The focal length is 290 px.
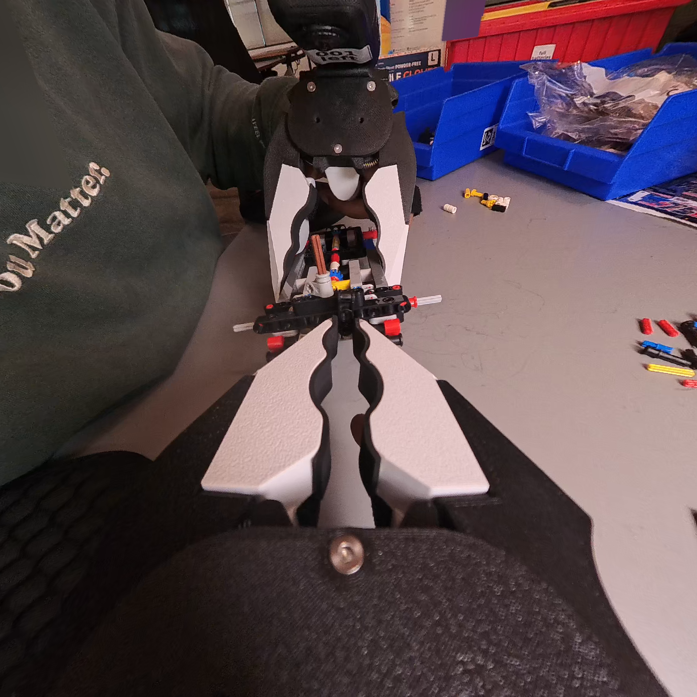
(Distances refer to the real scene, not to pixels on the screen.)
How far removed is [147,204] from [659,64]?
68.3cm

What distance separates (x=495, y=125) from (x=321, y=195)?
0.403m

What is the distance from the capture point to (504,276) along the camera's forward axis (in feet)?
0.961

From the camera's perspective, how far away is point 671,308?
239 mm

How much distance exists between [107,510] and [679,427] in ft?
1.123

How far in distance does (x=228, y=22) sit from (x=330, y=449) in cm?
145.4

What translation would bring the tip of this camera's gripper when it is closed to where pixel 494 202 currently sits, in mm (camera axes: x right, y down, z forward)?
(194, -180, 235)

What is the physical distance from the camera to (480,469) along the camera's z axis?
6.7 cm

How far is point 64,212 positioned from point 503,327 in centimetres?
34.0

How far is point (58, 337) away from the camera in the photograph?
19.7cm

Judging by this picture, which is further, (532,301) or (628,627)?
(532,301)

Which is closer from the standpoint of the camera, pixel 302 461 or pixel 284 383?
pixel 302 461

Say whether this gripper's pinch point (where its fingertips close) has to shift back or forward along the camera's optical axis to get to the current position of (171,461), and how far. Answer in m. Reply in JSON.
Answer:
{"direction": "back", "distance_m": 0.084}

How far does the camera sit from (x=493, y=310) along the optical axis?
0.263 m

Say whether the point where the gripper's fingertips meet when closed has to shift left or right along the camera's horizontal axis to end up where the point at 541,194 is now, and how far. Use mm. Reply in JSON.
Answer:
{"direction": "right", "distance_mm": 261}

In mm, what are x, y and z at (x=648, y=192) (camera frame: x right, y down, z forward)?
(370, -192, 361)

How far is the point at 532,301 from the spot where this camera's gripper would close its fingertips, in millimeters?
203

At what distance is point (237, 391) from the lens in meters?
0.089

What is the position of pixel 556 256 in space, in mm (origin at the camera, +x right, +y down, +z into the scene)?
(215, -95, 302)

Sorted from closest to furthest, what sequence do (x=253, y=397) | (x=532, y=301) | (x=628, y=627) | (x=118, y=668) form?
(x=118, y=668) < (x=253, y=397) < (x=628, y=627) < (x=532, y=301)

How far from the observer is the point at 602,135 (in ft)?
1.149

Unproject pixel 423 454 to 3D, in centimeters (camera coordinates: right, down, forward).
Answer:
(1.8, 2.6, 7.1)

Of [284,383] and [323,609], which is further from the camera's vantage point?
[284,383]

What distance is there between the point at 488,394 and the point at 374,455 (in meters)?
0.166

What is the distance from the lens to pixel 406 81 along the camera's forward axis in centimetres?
55.0

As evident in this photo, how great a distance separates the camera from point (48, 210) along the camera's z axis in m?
0.194

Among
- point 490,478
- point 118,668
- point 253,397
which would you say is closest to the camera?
point 118,668
